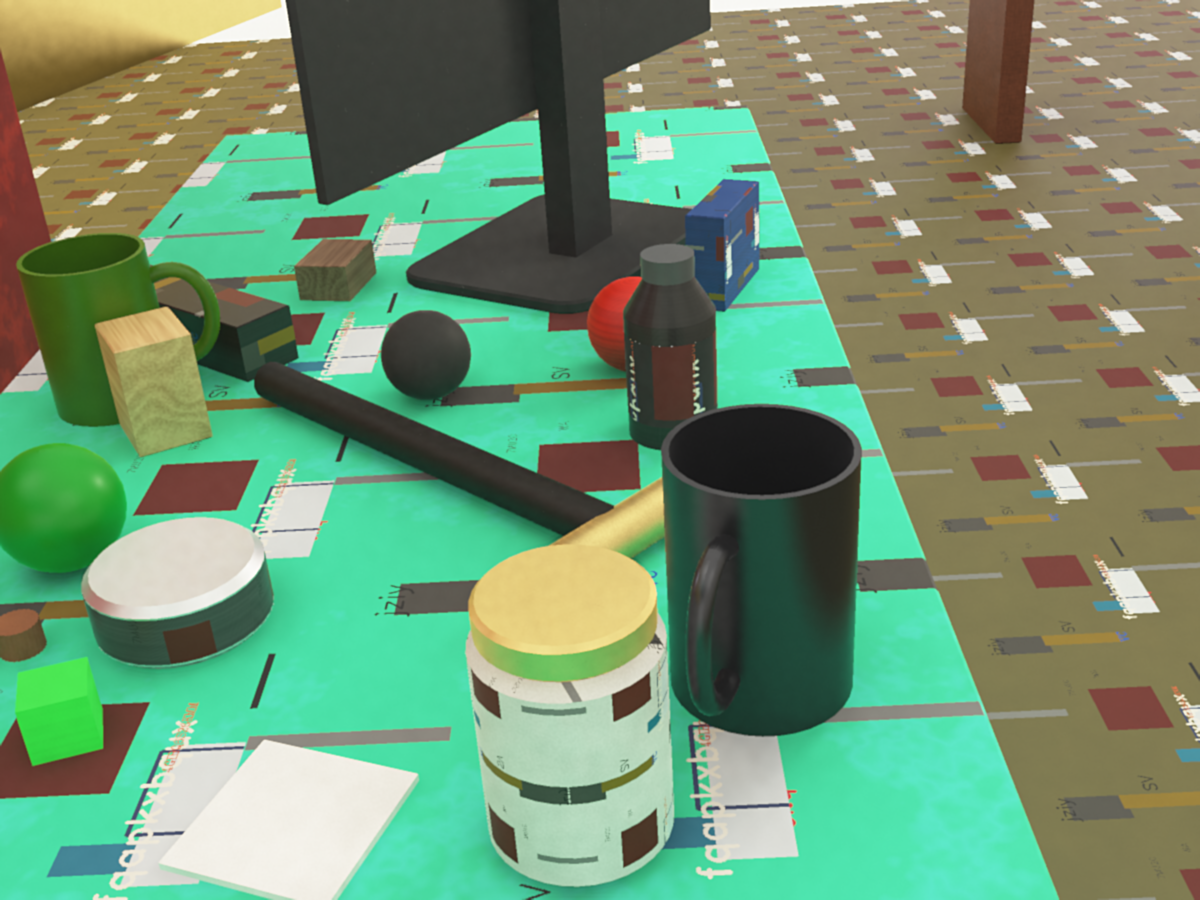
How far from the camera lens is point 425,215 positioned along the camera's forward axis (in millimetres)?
1187

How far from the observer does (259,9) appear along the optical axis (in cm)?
548.6

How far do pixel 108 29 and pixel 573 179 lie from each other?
4.171 m

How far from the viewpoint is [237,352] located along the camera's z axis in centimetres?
89.3

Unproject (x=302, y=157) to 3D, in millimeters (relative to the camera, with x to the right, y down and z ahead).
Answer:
(-301, -296, 1372)

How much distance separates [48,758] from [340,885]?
160mm

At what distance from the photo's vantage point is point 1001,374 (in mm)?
2238

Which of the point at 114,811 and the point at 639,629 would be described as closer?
the point at 639,629

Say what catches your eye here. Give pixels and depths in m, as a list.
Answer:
- hammer (472, 466): 0.735 m
- block (154, 380): 0.799 m

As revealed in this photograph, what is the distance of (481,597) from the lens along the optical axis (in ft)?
1.544

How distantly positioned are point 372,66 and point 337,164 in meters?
0.066

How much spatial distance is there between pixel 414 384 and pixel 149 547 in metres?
0.224

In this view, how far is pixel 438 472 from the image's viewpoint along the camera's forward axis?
75.3cm

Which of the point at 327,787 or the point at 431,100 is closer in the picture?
the point at 327,787

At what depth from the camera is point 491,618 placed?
0.459 metres

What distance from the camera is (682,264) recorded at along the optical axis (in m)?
0.743

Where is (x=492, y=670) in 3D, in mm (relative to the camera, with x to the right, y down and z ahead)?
(-37, 75, 461)

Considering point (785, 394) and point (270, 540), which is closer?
point (270, 540)
